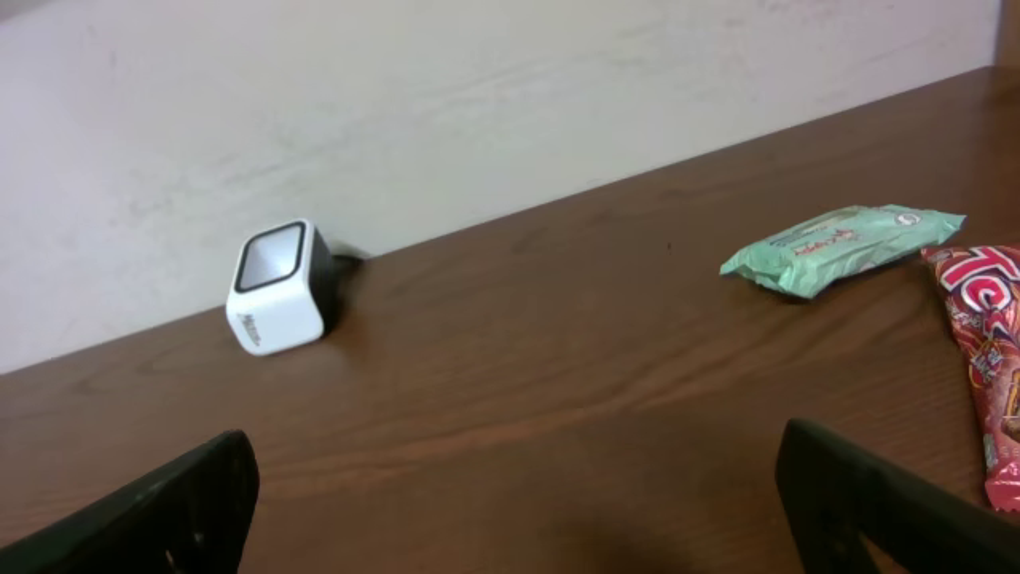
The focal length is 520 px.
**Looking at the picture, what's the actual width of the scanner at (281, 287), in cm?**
I'd say 11.5 centimeters.

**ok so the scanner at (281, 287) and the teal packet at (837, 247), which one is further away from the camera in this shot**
I think the scanner.

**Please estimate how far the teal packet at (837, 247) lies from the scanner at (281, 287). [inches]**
They're about 17.3 inches apart.

